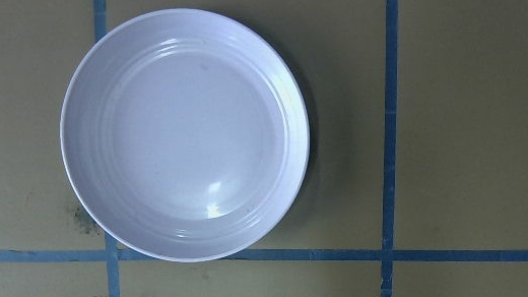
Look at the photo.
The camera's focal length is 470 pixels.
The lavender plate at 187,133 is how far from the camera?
~398 millimetres

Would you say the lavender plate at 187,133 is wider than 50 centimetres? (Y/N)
N

